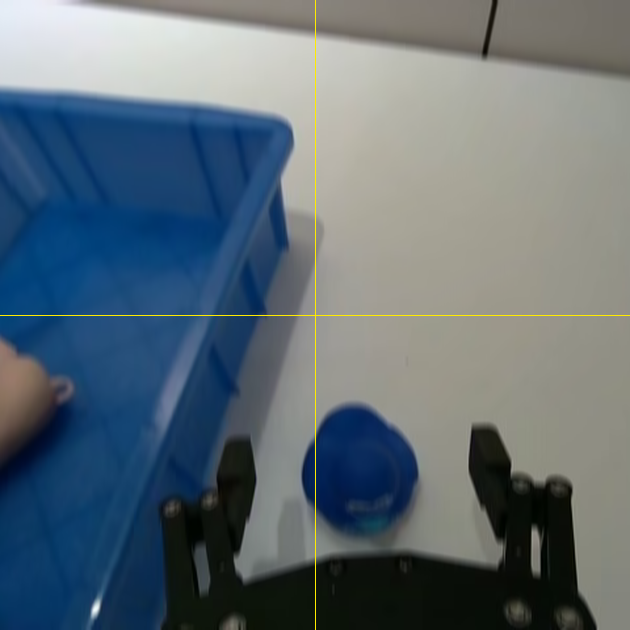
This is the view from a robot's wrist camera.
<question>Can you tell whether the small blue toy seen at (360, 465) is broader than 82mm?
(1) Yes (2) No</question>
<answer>2</answer>
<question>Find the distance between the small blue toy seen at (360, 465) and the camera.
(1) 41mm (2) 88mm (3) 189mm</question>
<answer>3</answer>
